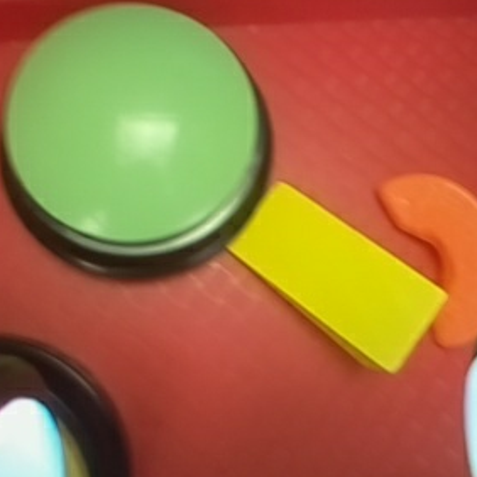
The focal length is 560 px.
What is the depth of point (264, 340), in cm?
18.0
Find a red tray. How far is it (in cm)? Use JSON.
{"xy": [291, 462], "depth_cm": 17.4}
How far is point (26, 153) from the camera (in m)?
0.15
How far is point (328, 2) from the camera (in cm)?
19.4
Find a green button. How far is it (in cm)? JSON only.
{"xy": [134, 109], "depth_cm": 15.2}
